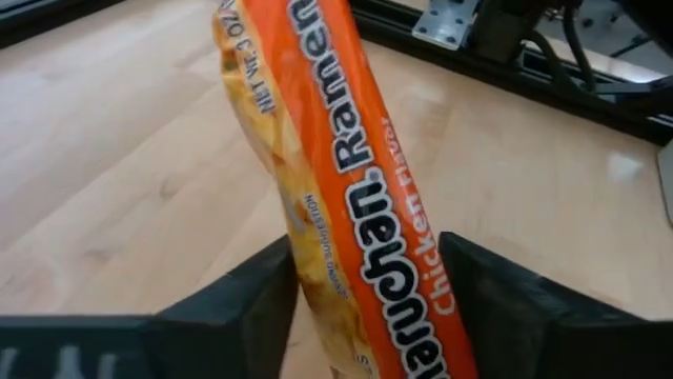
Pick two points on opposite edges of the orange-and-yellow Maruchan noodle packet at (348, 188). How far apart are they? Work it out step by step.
Real size: about 3.1 cm
Opposite edges: (285, 212), (407, 167)
Size in the image = sqrt((407 - 285)^2 + (212 - 167)^2) = 130 px
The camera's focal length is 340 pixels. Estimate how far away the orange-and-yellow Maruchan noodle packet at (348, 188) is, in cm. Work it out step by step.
Distance from the camera = focal length * real size / size in the image = 340 * 3.1 / 130 = 8.1 cm
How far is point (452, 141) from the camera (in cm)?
27.1
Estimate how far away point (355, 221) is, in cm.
7.5
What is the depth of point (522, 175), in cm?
25.8
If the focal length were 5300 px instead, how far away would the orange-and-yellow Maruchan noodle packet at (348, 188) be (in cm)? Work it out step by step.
Distance from the camera = focal length * real size / size in the image = 5300 * 3.1 / 130 = 126.4 cm
